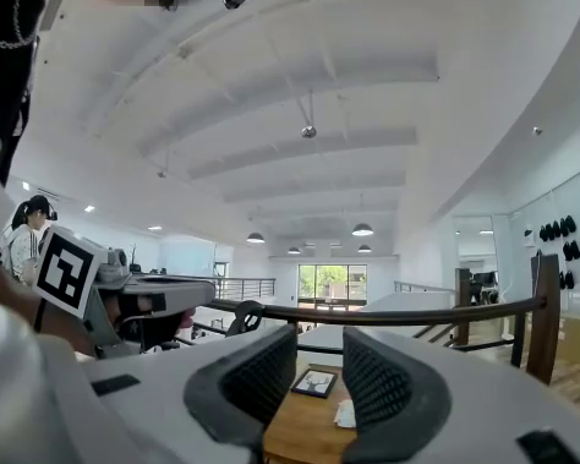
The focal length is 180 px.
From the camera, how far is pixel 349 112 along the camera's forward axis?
2566mm

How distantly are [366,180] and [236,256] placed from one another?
175.21 inches

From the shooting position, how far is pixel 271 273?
638.1 centimetres

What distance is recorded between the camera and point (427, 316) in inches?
28.90

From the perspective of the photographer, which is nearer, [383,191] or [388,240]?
[383,191]

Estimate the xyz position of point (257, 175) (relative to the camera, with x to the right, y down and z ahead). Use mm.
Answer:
(-860, -1449, 4737)

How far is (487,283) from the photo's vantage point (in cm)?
331.3

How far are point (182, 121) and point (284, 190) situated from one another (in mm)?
2979

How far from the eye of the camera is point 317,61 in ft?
5.95

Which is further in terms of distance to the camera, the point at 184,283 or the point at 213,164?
the point at 213,164

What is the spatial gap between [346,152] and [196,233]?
15.195 feet

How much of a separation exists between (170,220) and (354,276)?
5866mm

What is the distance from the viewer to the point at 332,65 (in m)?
1.76

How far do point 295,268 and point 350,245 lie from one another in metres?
2.00

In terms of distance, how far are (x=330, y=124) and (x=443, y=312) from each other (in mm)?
3199

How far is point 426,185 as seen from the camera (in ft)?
8.29

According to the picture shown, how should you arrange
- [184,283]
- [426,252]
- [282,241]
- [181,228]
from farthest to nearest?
[282,241], [181,228], [426,252], [184,283]

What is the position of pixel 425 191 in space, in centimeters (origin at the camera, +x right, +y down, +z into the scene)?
(230.9, -72.0, 263.0)

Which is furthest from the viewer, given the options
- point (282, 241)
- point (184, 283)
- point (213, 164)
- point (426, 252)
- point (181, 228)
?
point (282, 241)

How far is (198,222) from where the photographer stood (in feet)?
17.86

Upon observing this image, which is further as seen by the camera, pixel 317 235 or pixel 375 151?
pixel 317 235

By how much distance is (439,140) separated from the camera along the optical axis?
1799 millimetres

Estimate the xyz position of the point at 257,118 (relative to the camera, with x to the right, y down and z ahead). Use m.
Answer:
(-0.603, -1.924, 2.904)
